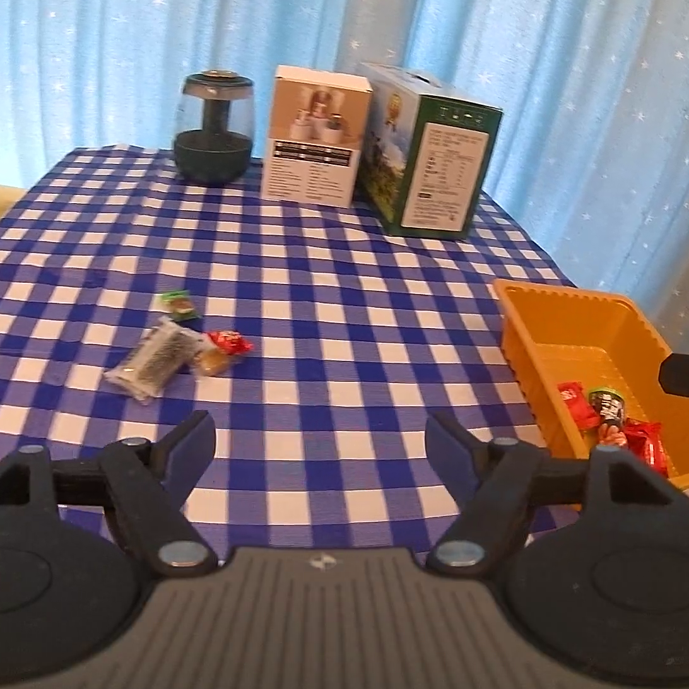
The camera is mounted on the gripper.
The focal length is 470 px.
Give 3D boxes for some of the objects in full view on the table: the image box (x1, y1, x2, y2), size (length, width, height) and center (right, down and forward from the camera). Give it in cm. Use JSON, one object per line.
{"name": "clear plastic snack packet", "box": [104, 317, 204, 403], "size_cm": [8.5, 4.6, 2.1], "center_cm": [-15.6, 1.5, 37.8]}

